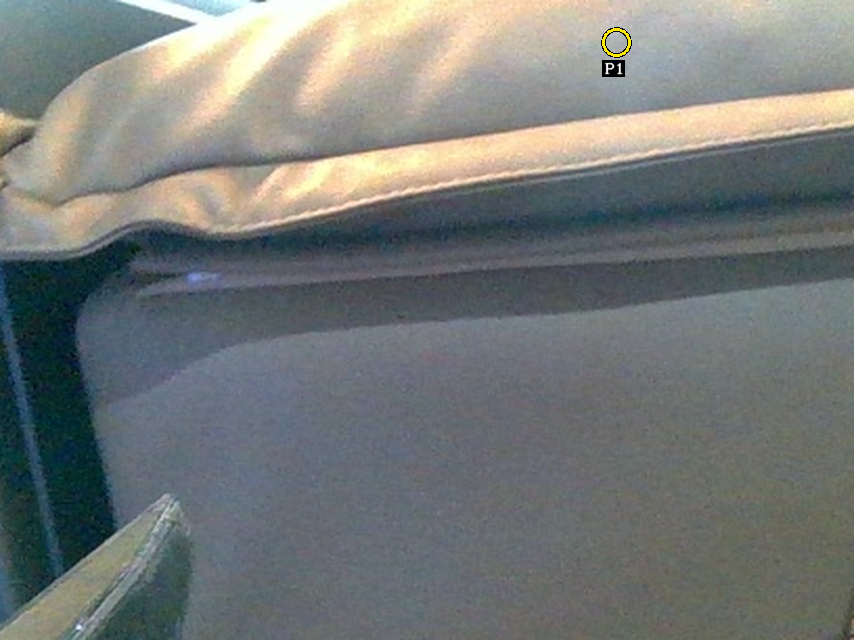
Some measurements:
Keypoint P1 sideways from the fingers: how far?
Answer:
right 0.044 metres
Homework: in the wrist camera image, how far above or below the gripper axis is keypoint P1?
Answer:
up 0.015 metres
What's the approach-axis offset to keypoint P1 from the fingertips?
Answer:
0.192 metres
